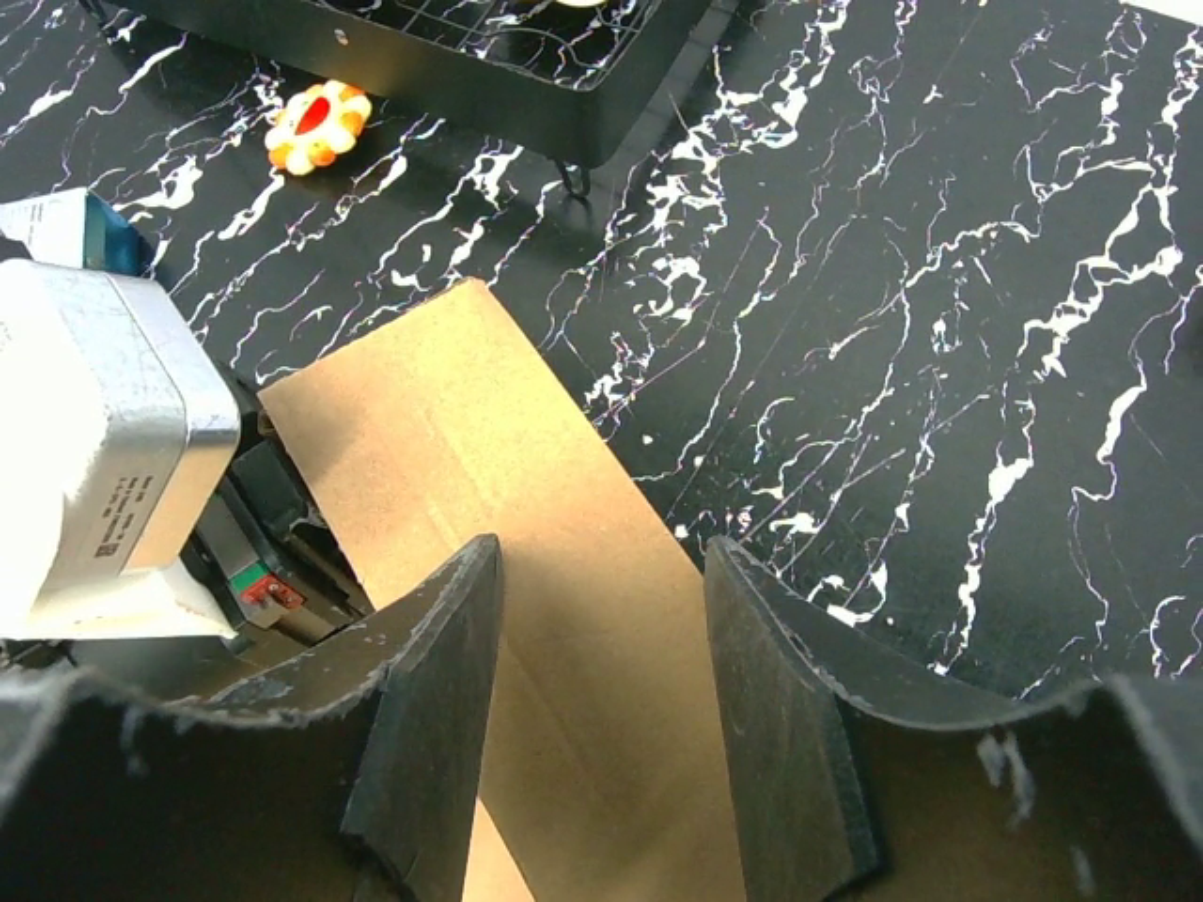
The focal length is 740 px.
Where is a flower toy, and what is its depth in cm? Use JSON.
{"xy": [320, 123], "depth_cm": 41.7}
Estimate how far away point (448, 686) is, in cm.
10.0
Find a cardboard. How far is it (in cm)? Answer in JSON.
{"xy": [433, 436], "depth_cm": 16.1}
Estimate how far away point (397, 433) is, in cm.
16.0
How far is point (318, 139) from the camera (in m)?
0.415
